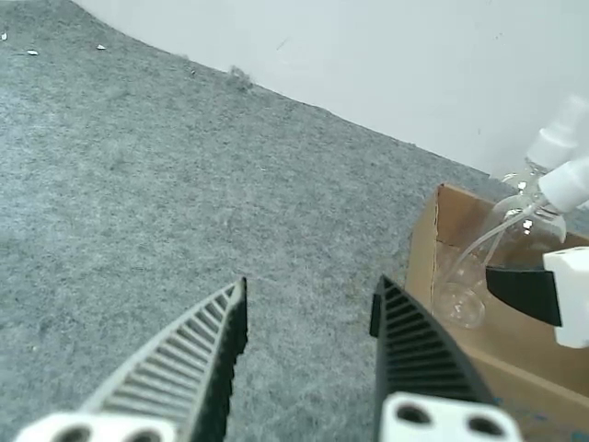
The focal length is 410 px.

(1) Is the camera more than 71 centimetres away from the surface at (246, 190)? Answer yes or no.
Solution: no
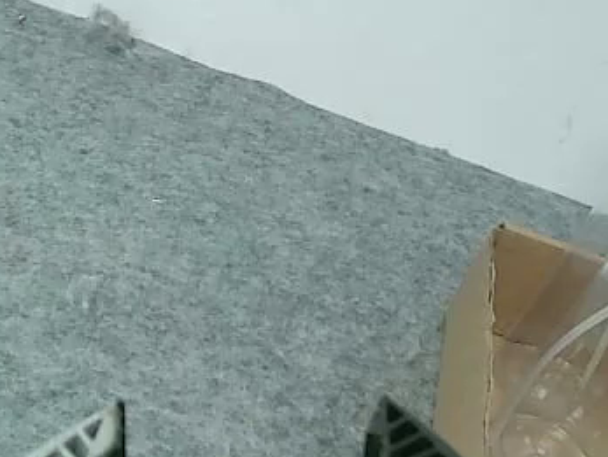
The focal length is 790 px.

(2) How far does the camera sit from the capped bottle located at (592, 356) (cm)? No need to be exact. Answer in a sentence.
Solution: I'd say 26 centimetres.
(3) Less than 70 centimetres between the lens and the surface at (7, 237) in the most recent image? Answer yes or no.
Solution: yes
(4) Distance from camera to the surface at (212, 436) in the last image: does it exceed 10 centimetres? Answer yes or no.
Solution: yes
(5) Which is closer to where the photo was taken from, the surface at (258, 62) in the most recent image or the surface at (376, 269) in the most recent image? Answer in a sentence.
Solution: The surface at (376, 269) in the most recent image is nearer the lens.
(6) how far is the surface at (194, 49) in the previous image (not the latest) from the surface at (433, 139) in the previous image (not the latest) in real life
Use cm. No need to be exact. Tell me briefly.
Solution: About 34 centimetres, straight-line.
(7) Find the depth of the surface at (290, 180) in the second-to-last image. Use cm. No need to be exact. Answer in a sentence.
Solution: It's 41 centimetres away.
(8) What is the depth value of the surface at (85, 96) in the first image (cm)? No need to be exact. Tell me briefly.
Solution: Depth: 43 centimetres.
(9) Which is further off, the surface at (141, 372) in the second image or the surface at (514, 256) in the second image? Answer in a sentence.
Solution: The surface at (514, 256) in the second image is deeper.
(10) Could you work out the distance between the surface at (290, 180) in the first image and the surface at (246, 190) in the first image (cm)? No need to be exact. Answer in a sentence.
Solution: I'd say 5 centimetres.
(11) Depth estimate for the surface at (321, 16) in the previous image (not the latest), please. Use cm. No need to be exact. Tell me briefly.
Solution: Maybe 50 centimetres.
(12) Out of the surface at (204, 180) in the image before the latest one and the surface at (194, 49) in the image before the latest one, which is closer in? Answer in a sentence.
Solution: The surface at (204, 180) in the image before the latest one is closer.
